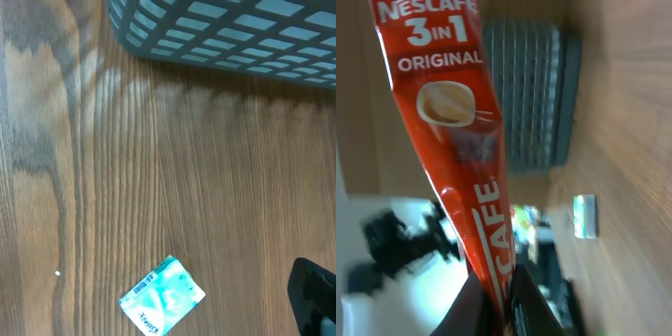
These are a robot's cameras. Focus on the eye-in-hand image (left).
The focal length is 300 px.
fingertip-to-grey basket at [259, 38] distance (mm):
204
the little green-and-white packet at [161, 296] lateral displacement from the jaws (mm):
right 24
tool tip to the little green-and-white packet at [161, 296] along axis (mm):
148
